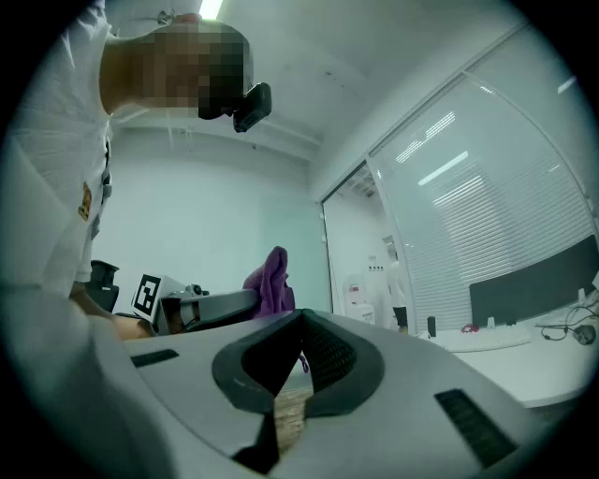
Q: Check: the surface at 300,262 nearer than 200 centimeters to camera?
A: Yes.
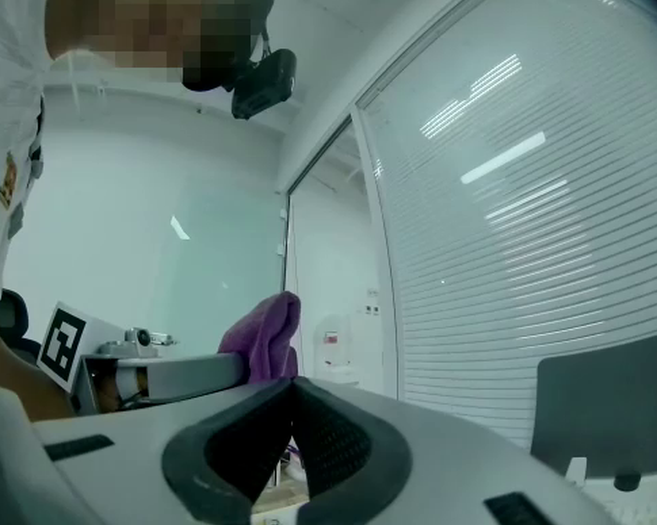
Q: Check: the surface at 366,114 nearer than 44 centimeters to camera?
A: No.
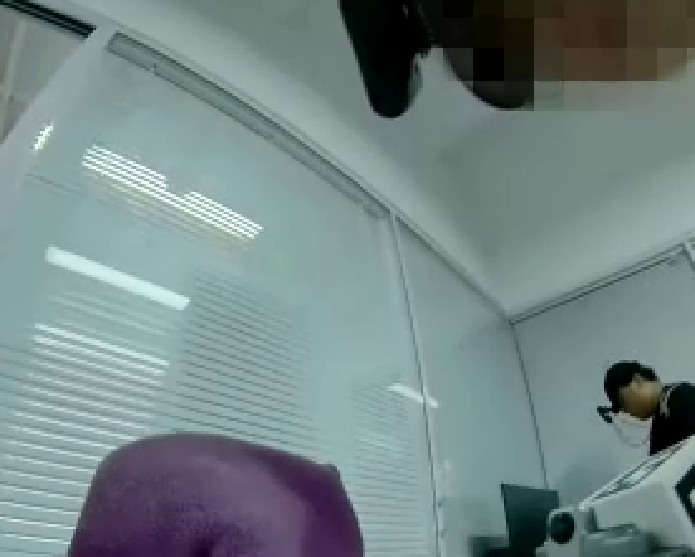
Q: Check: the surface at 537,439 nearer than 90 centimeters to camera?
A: No.
